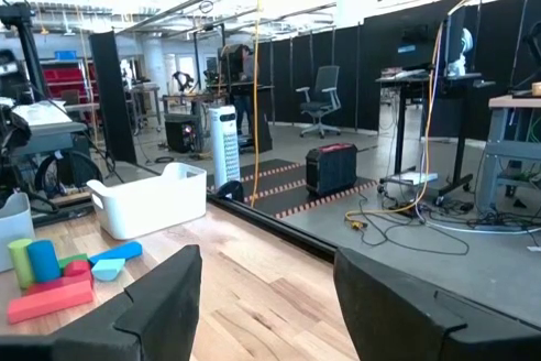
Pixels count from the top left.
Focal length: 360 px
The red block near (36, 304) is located 40.0cm from the end effector's fingertips.
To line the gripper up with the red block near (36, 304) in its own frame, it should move 24.2cm left and 20.2cm down.
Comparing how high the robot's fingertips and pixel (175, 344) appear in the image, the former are higher.
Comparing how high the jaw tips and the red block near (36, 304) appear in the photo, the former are higher.
